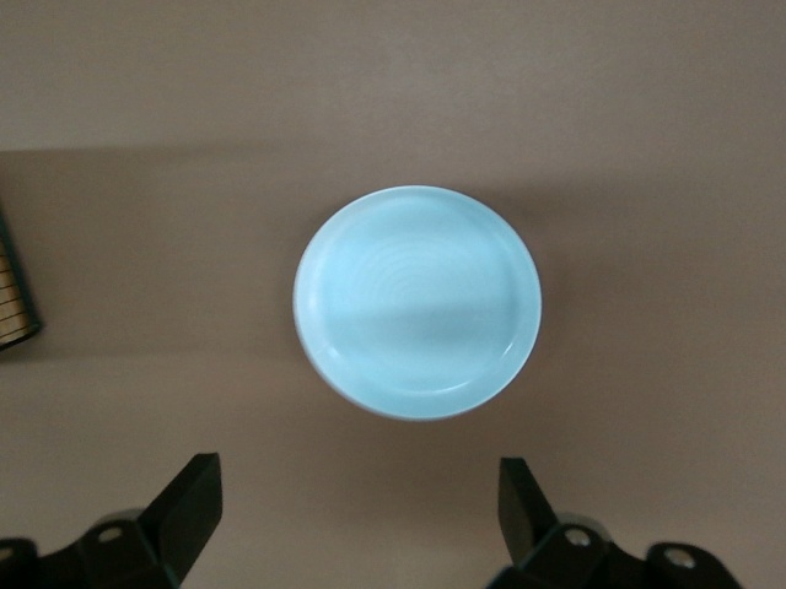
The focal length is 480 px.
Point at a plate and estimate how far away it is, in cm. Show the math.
Location: (415, 303)
Edge pixels: (294, 303), (540, 303)
Apparent size = 540 - 294 = 246 px
Physical size: about 18.3 cm
Distance from the camera = focal length * physical size / apparent size = 480 * 18.3 / 246 = 35.7 cm
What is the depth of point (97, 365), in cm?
42.2
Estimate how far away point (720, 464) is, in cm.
37.7
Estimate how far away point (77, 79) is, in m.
0.350
